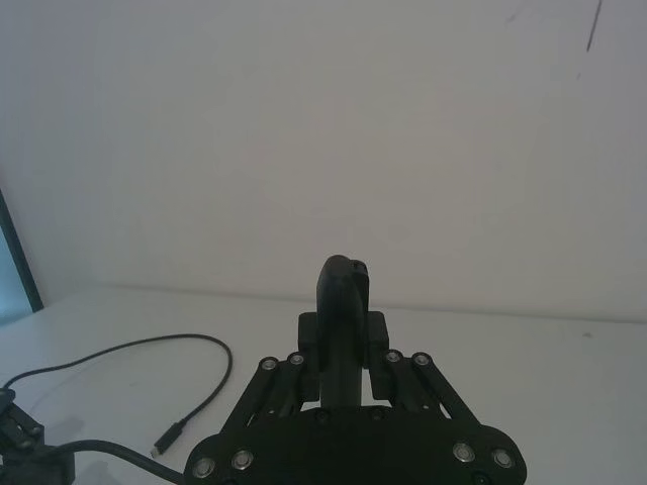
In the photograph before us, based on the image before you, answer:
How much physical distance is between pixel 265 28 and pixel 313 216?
0.234 meters

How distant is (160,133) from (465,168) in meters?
0.412

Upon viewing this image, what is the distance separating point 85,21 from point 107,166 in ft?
0.651

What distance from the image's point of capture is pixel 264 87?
489 millimetres

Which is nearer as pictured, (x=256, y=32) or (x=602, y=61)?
(x=602, y=61)

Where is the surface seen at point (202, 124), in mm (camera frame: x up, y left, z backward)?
(157, 163, -535)

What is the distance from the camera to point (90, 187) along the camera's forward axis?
64.2 centimetres

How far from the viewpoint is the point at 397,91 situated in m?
0.443

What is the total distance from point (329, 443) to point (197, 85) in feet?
1.691

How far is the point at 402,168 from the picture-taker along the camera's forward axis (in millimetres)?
472

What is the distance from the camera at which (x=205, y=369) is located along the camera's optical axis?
456 millimetres

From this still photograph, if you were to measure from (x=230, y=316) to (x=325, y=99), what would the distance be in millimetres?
321

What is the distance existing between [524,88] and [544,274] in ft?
0.696

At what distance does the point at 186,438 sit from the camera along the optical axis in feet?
1.183

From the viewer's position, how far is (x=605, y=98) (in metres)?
0.387

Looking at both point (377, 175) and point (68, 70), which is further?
point (68, 70)

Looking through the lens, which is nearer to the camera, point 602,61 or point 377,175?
point 602,61

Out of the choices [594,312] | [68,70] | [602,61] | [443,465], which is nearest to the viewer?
[443,465]

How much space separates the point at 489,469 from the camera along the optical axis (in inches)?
3.65

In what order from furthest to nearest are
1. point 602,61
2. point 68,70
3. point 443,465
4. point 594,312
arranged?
point 68,70 → point 594,312 → point 602,61 → point 443,465

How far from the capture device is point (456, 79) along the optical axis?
420 mm

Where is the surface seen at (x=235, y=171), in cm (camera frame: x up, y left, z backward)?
(9.6, 12.1, -54.5)

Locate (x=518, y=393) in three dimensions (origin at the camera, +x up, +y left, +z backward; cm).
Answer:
(-14.0, -17.8, -36.4)
